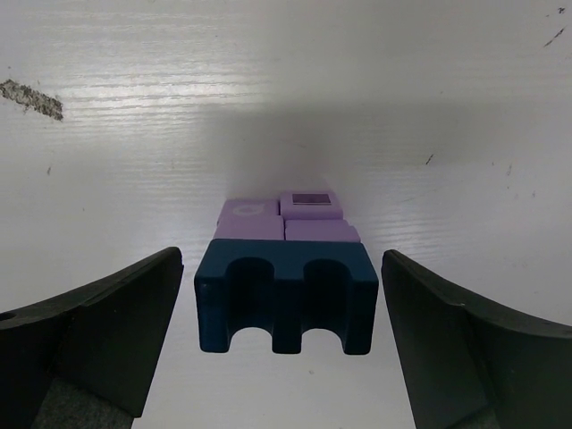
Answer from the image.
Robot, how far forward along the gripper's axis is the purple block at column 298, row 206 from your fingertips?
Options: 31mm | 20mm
31mm
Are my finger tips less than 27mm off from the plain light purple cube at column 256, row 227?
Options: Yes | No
Yes
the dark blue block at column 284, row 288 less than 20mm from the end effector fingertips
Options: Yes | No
No
